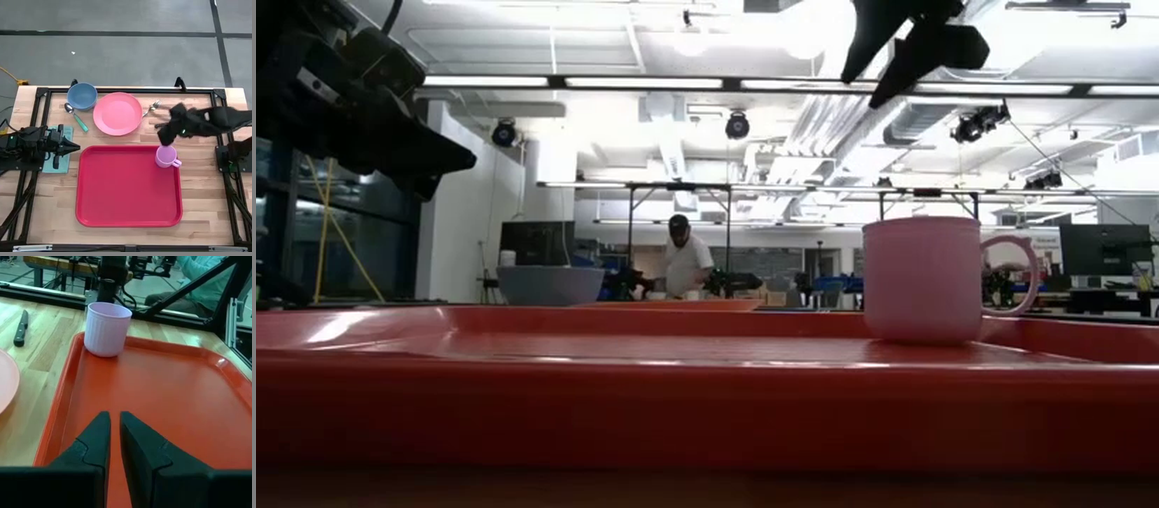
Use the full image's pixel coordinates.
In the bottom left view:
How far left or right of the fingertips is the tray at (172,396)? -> 12.1 cm right.
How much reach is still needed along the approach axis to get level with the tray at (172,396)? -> 26.6 cm.
